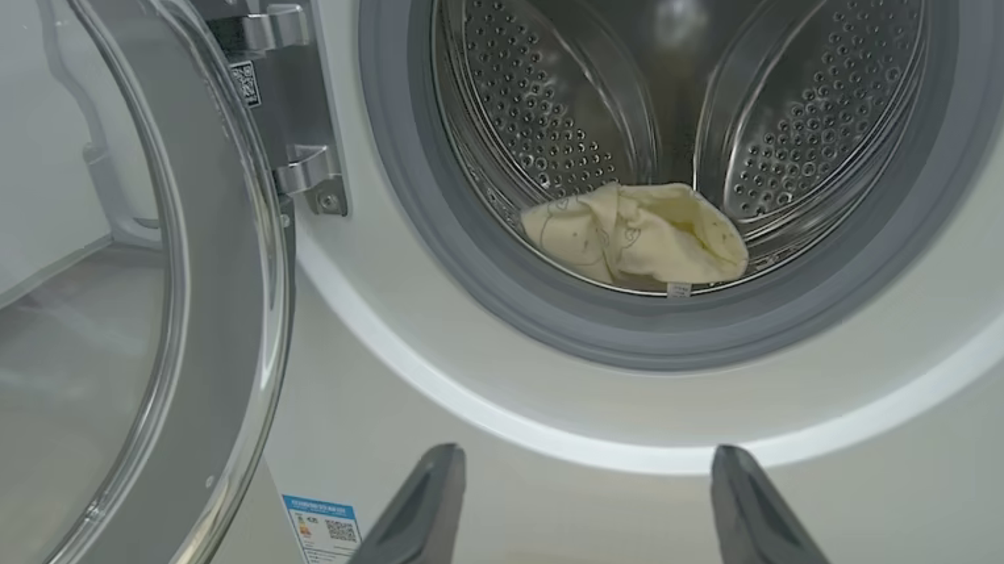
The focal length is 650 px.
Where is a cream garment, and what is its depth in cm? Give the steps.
Position in the image: (621, 232)
Opposite edges: (634, 187), (634, 276)
Size in pixels = 276 - 187 = 89 px
Real size ≈ 6.5 cm
Distance from the camera = focal length × real size / size in pixels = 650 × 6.5 / 89 = 47.5 cm
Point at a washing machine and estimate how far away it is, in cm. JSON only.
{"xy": [159, 146], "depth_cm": 24.6}
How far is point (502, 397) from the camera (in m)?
0.466
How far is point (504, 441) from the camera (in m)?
0.466
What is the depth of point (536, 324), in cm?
42.7
